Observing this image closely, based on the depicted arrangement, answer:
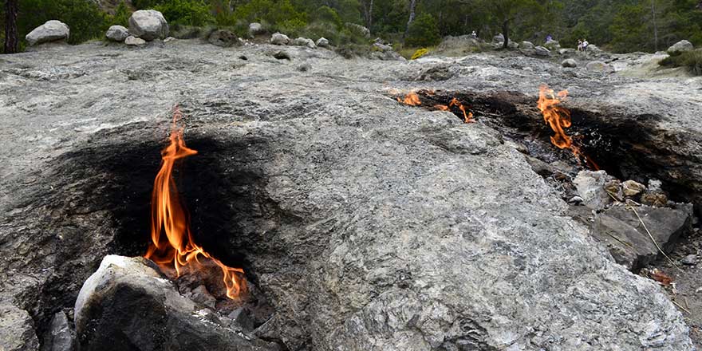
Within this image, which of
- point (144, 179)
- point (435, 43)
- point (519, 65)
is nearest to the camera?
point (144, 179)

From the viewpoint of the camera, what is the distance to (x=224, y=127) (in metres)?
4.65

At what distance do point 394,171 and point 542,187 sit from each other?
121 centimetres

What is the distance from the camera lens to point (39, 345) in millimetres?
2873

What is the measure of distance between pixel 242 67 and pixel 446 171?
19.0ft

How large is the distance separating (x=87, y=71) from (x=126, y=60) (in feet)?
3.60

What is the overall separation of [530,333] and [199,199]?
3021 mm

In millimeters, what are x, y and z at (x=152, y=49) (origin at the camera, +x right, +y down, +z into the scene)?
(-4591, -2909, 10242)

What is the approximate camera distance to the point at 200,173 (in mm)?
4227

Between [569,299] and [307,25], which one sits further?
[307,25]

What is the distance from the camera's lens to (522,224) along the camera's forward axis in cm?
308

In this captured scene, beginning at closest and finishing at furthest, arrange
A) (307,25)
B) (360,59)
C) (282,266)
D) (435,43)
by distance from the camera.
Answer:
(282,266), (360,59), (307,25), (435,43)

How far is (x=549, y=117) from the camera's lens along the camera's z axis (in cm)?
560

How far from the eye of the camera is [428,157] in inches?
155

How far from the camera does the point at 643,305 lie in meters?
2.59

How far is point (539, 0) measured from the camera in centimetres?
2397

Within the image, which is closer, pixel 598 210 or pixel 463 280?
pixel 463 280

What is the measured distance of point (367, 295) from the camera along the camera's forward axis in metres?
2.79

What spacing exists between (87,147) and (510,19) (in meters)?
19.3

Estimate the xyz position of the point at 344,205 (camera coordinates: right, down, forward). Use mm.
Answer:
(-54, 236, 3492)

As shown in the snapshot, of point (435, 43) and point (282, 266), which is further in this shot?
point (435, 43)

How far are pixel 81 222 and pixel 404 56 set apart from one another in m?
17.0

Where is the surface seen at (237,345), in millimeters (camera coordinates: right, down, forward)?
(-722, 1082, 2811)
